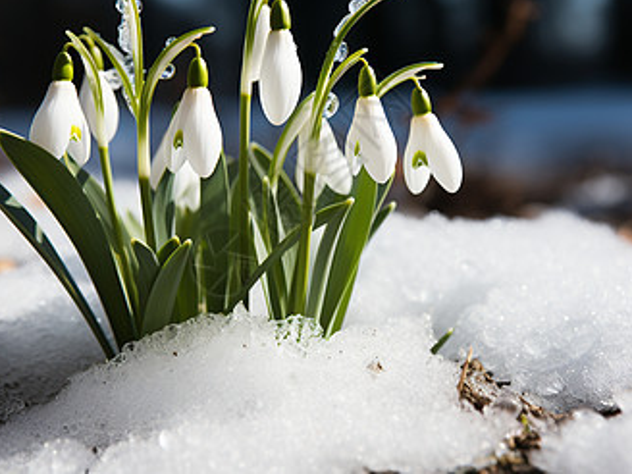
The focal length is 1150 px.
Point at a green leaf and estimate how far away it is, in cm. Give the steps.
Pixel: (74, 226)
Edges: (8, 131), (135, 338)
Span in pixels = √((135 − 8)² + (338 − 131)²) = 243 px
Real span ≈ 5.2 cm
Depth = focal length × real span ÷ span in pixels = 1150 × 5.2 ÷ 243 = 24.6 cm
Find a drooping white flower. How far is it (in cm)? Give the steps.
Pixel: (191, 130)
Edges: (176, 172), (205, 62)
Span in pixels = √((205 − 176)² + (172 − 62)²) = 114 px
Real span ≈ 2.2 cm
Depth = focal length × real span ÷ span in pixels = 1150 × 2.2 ÷ 114 = 22.2 cm
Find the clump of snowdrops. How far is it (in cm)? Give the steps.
Pixel: (210, 189)
Edges: (2, 209), (446, 135)
Span in pixels = √((446 − 2)² + (209 − 135)²) = 450 px
Real span ≈ 9.8 cm
Depth = focal length × real span ÷ span in pixels = 1150 × 9.8 ÷ 450 = 25.0 cm
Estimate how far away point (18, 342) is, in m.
0.286
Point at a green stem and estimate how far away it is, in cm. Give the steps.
Pixel: (243, 184)
Edges: (241, 280), (243, 72)
Span in pixels = √((243 − 241)² + (280 − 72)²) = 208 px
Real span ≈ 4.6 cm
Depth = focal length × real span ÷ span in pixels = 1150 × 4.6 ÷ 208 = 25.4 cm
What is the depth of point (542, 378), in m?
0.257
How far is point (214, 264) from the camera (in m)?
0.264
